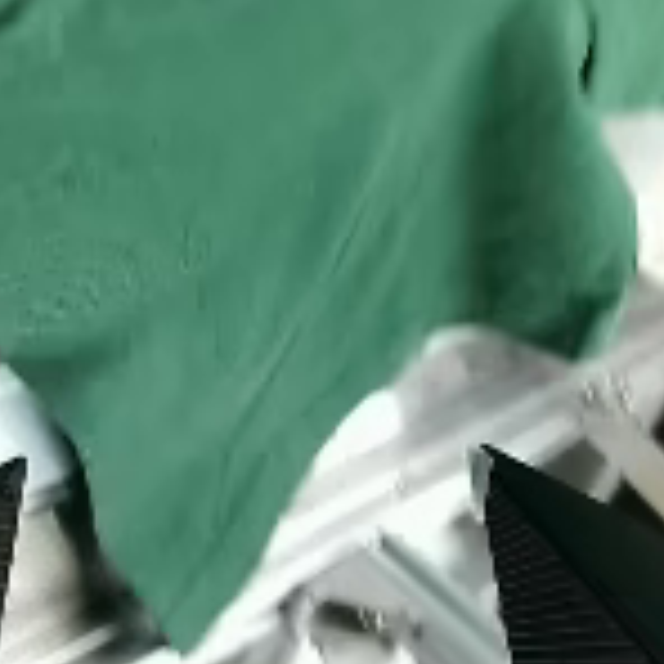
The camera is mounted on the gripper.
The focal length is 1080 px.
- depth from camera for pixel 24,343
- About 196mm from the camera.
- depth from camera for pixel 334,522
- About 360mm from the camera.
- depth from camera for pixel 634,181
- About 419mm from the camera.
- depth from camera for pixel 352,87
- About 227mm from the camera.
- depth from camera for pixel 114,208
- About 193mm from the camera.
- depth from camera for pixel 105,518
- About 252mm from the camera.
